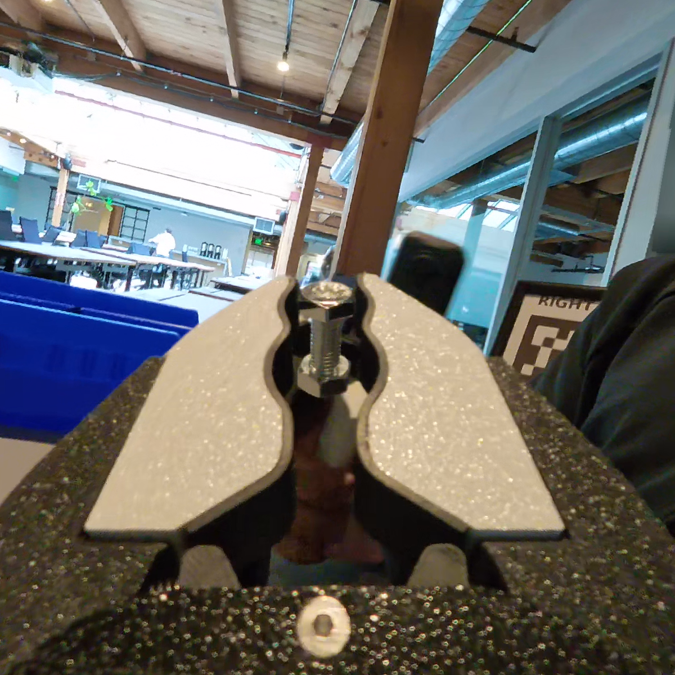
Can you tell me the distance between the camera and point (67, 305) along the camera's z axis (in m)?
0.54

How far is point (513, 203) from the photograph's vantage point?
182.95 inches

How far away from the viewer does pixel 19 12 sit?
4.74 meters

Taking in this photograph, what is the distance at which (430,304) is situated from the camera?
28.6cm

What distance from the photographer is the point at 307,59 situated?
15.919ft

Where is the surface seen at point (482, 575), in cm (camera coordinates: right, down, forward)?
(2.0, 3.2, 6.4)

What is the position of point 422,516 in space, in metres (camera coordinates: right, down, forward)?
(0.012, 0.026, 0.068)

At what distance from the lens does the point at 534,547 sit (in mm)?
65

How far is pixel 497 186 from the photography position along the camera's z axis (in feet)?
14.55

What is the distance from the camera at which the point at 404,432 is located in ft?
0.26

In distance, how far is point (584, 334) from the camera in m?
0.40

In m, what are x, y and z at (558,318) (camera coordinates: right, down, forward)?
(0.384, -0.037, 0.795)
